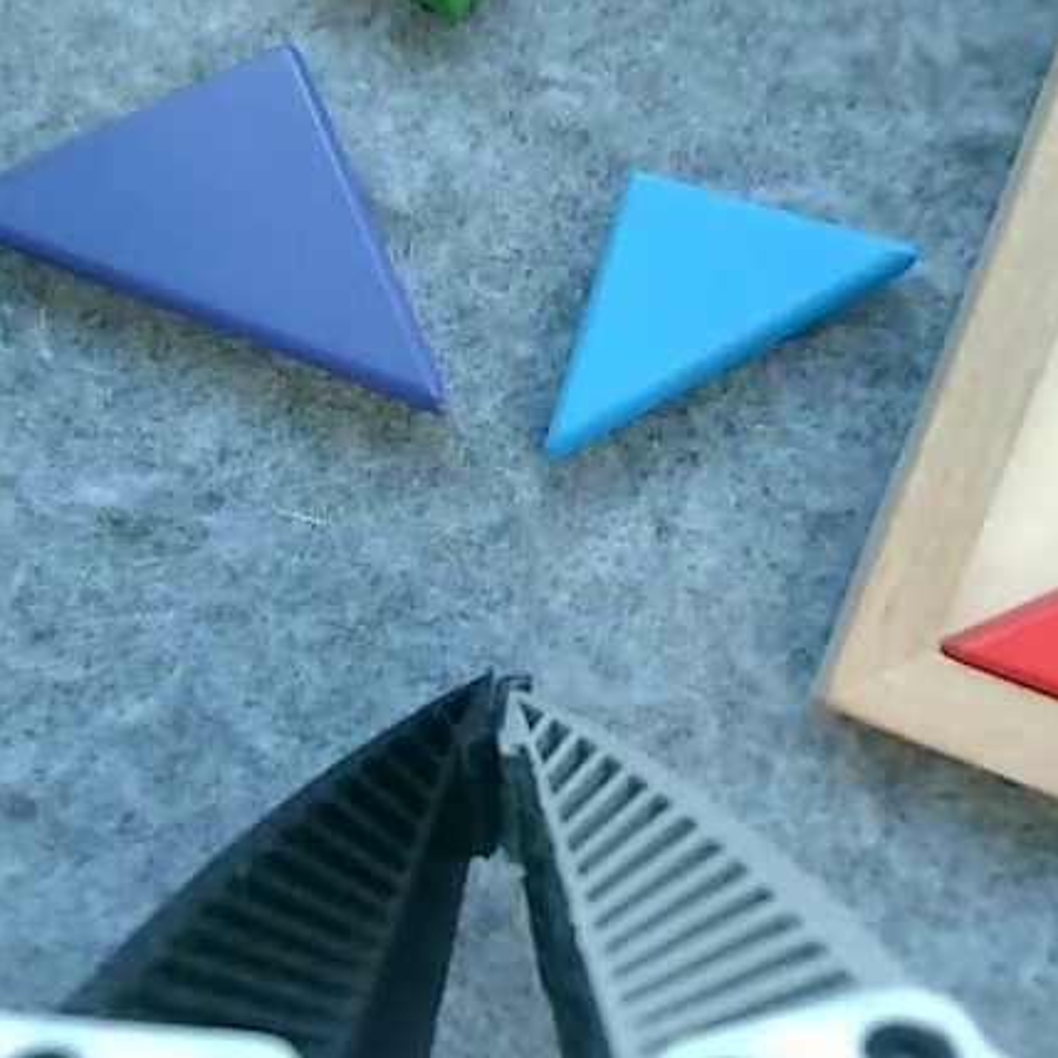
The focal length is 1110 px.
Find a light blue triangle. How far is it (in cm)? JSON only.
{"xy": [685, 300], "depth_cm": 12.5}
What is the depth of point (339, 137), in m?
0.139
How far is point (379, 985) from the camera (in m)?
0.085
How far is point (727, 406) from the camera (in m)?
0.134
